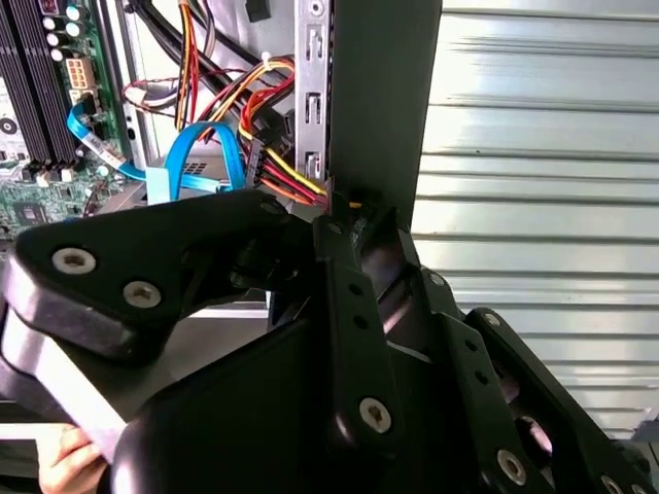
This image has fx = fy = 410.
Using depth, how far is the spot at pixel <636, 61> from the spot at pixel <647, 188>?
11.4 cm

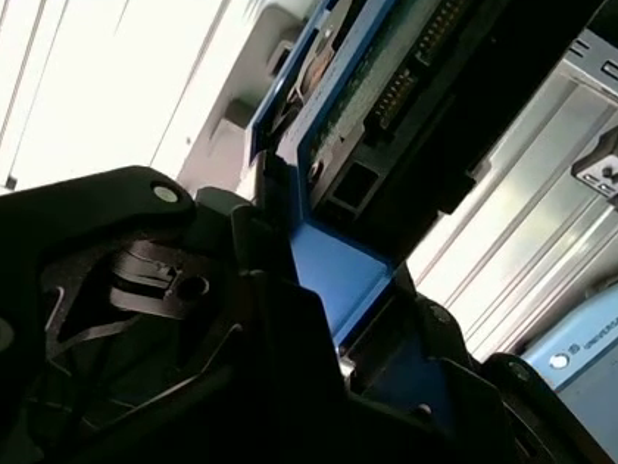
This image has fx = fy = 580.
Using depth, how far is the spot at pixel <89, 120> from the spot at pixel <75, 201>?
40.4 cm

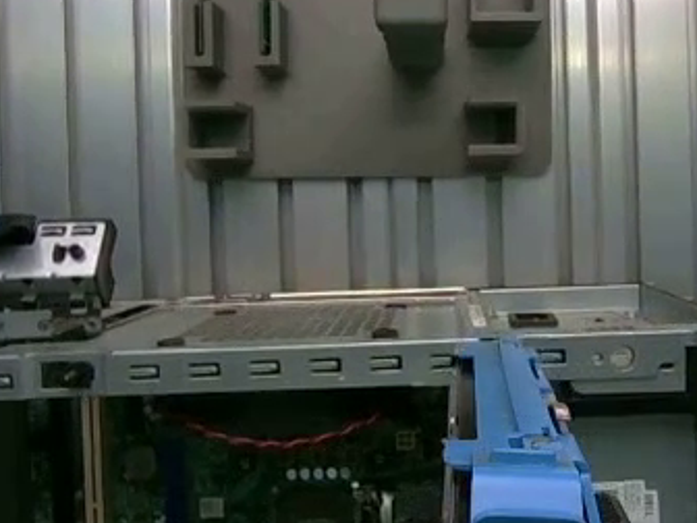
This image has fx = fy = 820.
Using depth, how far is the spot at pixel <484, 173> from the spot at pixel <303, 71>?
11.6 cm

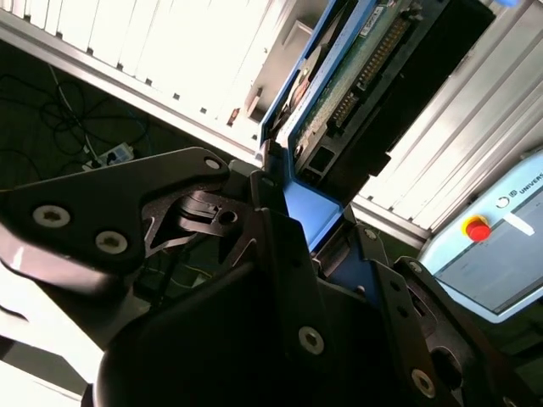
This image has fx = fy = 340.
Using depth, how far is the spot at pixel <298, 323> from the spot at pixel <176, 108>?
43.8 cm

